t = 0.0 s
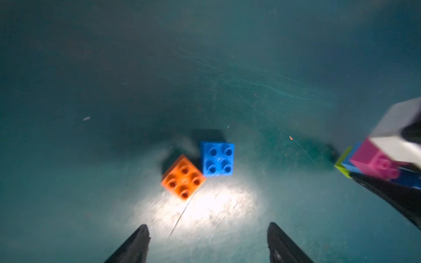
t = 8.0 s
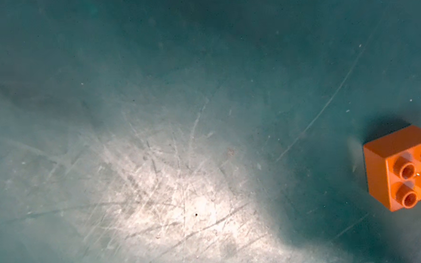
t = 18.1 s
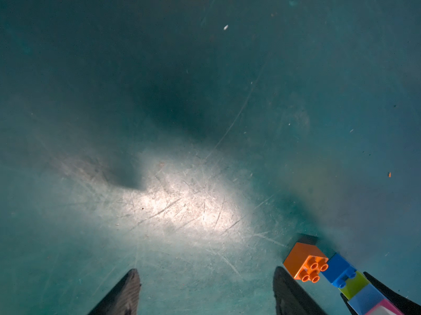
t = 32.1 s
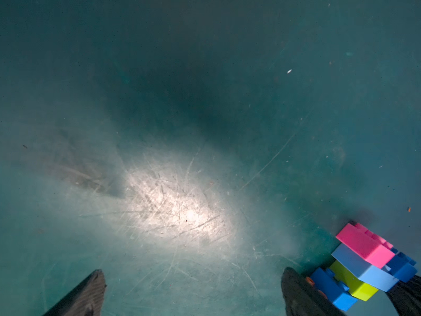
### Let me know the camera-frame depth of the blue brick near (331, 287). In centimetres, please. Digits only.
20.3

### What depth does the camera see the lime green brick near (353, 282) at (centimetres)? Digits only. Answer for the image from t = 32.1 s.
20.2

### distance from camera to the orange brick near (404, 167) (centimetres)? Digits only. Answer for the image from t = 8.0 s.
15.5

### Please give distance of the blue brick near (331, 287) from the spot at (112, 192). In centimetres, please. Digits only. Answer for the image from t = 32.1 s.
24.6

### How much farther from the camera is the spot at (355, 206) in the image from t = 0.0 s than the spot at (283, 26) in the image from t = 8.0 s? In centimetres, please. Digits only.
9.1

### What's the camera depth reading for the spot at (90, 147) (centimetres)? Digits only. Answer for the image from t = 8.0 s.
14.8

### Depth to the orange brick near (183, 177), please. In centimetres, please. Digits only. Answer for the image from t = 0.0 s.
14.1

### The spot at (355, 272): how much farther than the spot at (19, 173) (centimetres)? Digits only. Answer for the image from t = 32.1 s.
9.5

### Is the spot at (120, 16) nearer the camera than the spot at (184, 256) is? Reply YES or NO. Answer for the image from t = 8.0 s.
YES

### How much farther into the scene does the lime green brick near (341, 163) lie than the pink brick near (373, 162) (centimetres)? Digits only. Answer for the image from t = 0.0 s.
4.4

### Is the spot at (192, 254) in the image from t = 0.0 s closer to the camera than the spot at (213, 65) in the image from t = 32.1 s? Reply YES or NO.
NO

